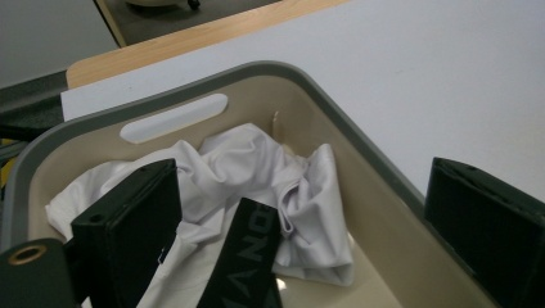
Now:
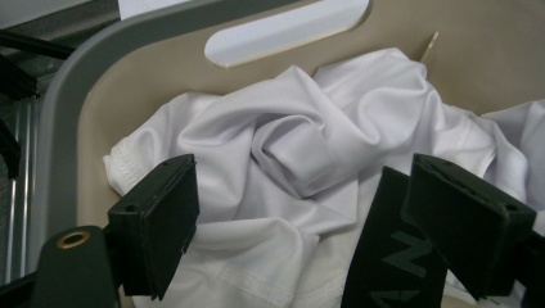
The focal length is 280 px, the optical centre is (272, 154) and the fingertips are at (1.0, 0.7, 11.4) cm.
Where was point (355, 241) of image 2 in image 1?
[221, 246]
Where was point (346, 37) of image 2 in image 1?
[218, 119]
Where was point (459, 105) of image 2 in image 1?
[301, 154]
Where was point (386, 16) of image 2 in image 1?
[240, 105]
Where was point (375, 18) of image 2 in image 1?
[234, 107]
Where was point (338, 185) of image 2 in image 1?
[212, 212]
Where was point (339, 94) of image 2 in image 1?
[216, 154]
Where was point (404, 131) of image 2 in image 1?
[246, 173]
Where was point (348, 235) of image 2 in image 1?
[217, 243]
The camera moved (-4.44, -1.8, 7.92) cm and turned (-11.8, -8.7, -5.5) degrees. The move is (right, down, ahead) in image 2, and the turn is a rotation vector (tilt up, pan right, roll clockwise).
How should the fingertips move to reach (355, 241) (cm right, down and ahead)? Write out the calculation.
Same point in image 1: (221, 246)
Lens distortion: small
Without the rotation = (221, 246) rotated by (11.8, 8.7, 5.5) degrees = (260, 181)
Shift in x = 260 - 355 = -95 px
Pixels from centre = 260 - 272 = -12 px
Depth = (focal length * move right - pixels from centre * move ahead) / shift = (280 * (-4.44) - (-12) * 7.92) / (-95) = (-1243.2 - (-95.04)) / (-95) = -1148.16 / (-95) = 12.1 cm
Right of the camera = (x - centre x) * depth / focal length = (355 - 272) * 12.1 / 280 = 3.6 cm
Down from the camera = (y - centre y) * depth / focal length = (241 - 154) * 12.1 / 280 = 3.8 cm
Offset = (right, down, depth) - fingertips = (3.6, 3.8, 12.1) - (1.0, 0.7, 11.4) = (2.6, 3.1, 0.7) cm
Between the fingers? no
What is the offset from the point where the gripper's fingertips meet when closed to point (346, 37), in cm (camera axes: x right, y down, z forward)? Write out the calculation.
Same point in image 1: (218, 119)
Lens distortion: small
Without the rotation = (218, 119) rotated by (11.8, 8.7, 5.5) degrees = (266, 56)
Shift in x = 266 - 346 = -80 px
Pixels from centre = 266 - 272 = -6 px
Depth = (focal length * move right - pixels from centre * move ahead) / shift = (280 * (-4.44) - (-6) * 7.92) / (-80) = (-1243.2 - (-47.52)) / (-80) = -1195.68 / (-80) = 14.9 cm
Right of the camera = (x - centre x) * depth / focal length = (346 - 272) * 14.9 / 280 = 3.9 cm
Down from the camera = (y - centre y) * depth / focal length = (37 - 154) * 14.9 / 280 = -6.2 cm
Offset = (right, down, depth) - fingertips = (3.9, -6.2, 14.9) - (1.0, 0.7, 11.4) = (2.9, -6.9, 3.5) cm
Between the fingers? no
